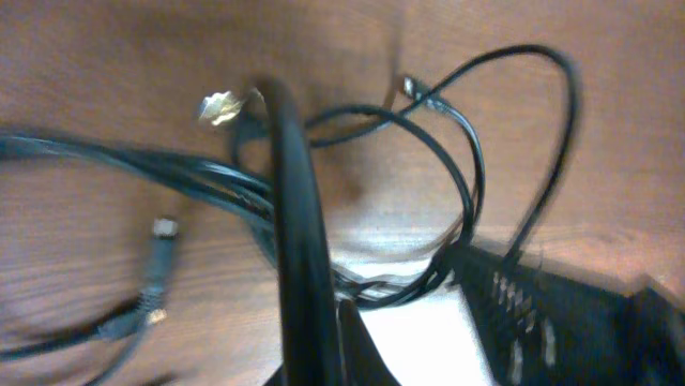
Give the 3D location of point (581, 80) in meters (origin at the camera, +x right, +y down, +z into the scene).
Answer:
(0.264, -0.125, 0.381)

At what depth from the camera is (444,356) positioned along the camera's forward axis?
323 mm

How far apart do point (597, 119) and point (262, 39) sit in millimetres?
394

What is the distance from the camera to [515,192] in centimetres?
34.7

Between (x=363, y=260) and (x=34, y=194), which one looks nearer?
(x=34, y=194)

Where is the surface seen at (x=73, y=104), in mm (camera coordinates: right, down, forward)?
(-143, -47, 181)

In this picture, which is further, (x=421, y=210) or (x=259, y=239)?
(x=421, y=210)

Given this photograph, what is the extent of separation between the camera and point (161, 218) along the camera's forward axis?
0.205 m

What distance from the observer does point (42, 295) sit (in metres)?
0.183

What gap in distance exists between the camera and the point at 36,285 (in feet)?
0.595

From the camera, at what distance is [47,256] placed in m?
0.182

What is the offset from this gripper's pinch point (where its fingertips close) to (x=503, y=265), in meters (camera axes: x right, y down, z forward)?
(0.083, 0.003, 0.082)

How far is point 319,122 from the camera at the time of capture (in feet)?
0.804

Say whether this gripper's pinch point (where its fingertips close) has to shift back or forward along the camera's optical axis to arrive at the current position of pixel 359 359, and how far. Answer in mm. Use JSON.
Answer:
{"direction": "back", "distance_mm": 33}

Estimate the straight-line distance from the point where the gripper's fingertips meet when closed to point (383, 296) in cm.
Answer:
19.7

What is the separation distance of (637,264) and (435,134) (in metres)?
0.412

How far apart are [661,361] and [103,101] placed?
28.6 cm

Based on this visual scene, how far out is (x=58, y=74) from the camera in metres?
0.177

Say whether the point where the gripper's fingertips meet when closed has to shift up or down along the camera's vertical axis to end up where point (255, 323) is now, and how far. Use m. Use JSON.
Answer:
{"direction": "down", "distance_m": 0.055}

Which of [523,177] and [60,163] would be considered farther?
[523,177]

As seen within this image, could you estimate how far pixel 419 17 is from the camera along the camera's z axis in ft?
0.901

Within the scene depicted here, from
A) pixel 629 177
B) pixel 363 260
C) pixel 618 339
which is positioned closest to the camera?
pixel 618 339

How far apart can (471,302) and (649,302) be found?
3.11 inches

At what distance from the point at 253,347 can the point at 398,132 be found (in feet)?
0.628

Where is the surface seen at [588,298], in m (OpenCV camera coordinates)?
(0.112, 0.048, 0.158)

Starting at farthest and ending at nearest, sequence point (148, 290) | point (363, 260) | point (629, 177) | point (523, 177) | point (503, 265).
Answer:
point (629, 177) > point (523, 177) > point (363, 260) > point (148, 290) > point (503, 265)

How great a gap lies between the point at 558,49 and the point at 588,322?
1.047 feet
